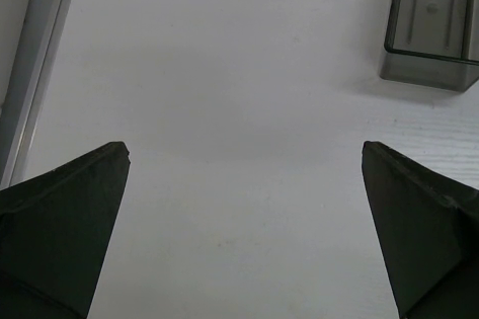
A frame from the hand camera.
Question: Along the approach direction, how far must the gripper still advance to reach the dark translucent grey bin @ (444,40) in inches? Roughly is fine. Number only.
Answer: 7

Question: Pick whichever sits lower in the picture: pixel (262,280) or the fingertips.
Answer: pixel (262,280)

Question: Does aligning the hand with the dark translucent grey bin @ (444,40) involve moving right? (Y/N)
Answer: Y

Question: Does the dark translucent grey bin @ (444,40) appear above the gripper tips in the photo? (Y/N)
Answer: Y

